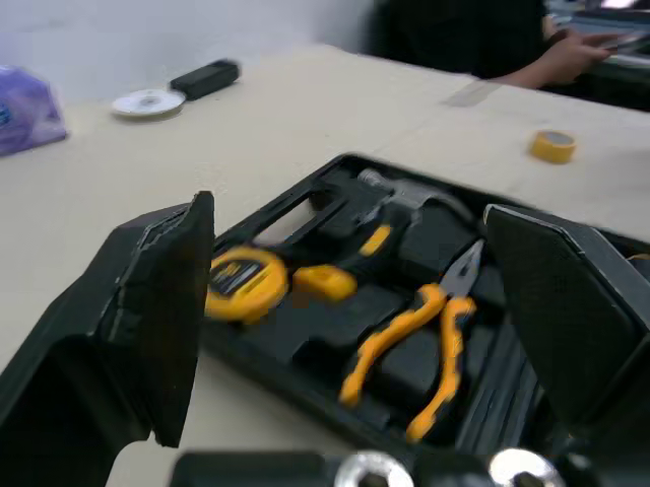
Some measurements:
Range to the yellow tape roll located at 551,146?
46.9 centimeters.
How wide is the yellow tape roll located at 551,146, so I know how far to open the claw?
4.6 centimeters.
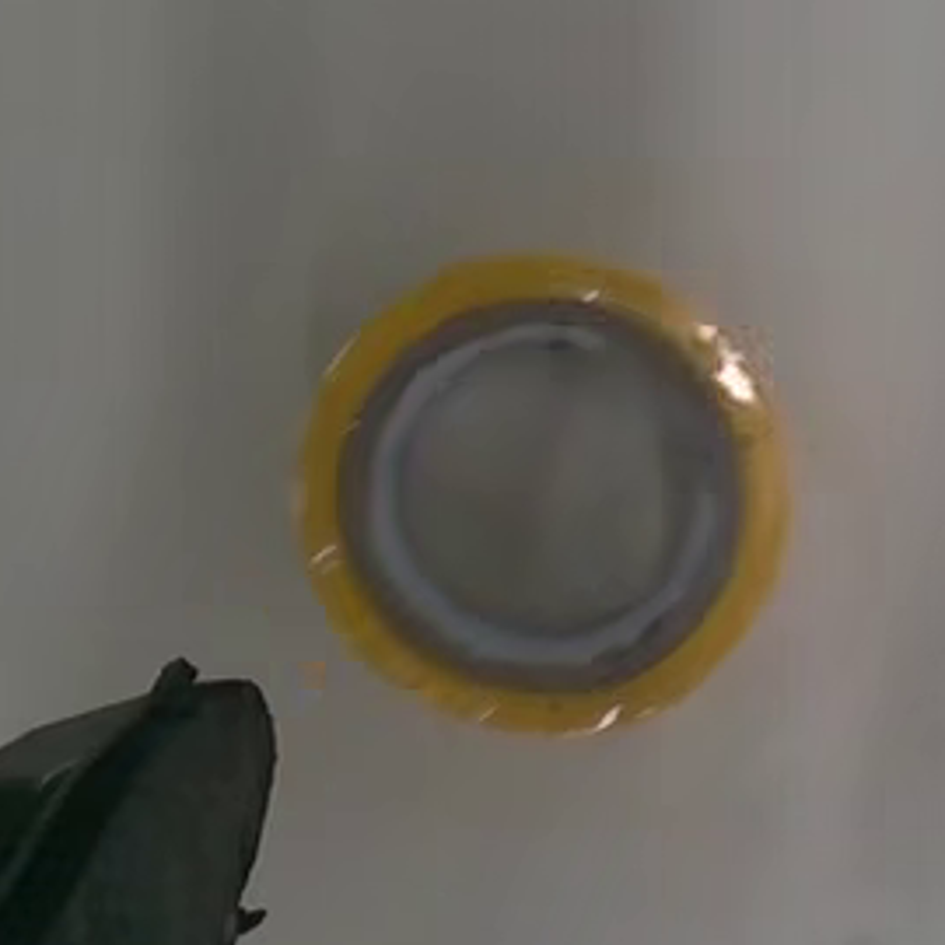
Range to the yellow tape roll located at 477,288?
13.2 centimeters.
